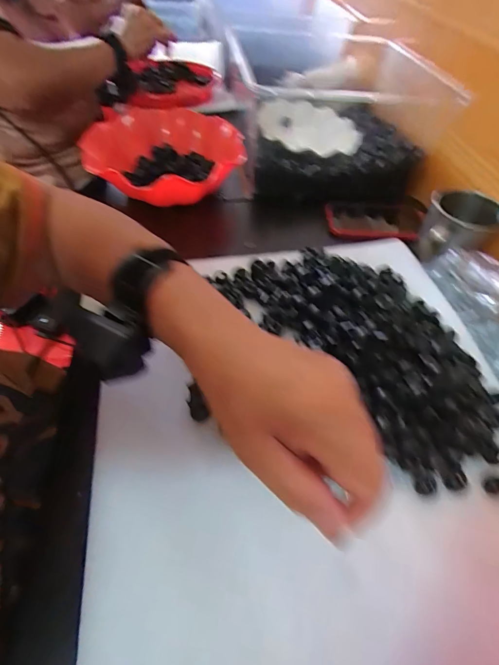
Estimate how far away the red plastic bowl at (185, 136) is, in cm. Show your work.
Endpoints: (81, 157), (246, 157)
True span ≈ 24.9 cm
Span in pixels = 246 - 81 = 165 px
Focal length ≈ 340 px
Distance = focal length * true span / span in pixels = 340 * 24.9 / 165 = 51.3 cm
